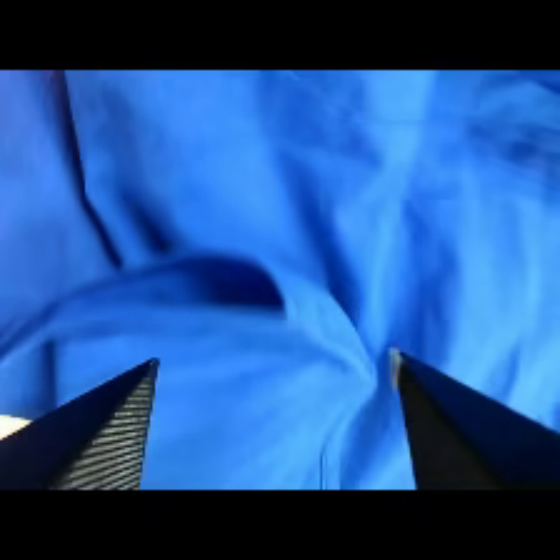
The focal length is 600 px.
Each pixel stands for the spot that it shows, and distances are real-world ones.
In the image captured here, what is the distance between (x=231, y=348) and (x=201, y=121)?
0.309 ft

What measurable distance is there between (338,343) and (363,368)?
2.0cm

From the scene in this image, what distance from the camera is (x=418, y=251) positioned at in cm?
27.3

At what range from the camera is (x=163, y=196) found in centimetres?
22.9

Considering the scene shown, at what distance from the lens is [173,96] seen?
21.9 centimetres

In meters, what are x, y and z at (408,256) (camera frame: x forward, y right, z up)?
(0.273, 0.067, 0.015)

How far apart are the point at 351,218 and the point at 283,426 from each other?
0.325ft

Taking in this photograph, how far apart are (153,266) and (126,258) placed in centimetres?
1.1

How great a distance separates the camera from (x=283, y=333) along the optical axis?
0.853ft

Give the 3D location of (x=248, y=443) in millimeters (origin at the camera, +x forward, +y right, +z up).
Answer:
(272, -6, -70)

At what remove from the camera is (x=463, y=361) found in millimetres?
291

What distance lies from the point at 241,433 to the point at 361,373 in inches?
2.43

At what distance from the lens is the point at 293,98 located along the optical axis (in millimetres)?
233

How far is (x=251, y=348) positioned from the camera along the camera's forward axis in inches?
10.20

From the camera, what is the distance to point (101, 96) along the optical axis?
0.694ft

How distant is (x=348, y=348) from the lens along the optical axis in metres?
0.272

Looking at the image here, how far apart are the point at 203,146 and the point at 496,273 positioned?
0.149 metres

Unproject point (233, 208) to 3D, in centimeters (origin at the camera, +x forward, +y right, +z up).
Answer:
(24.0, -1.1, 3.2)
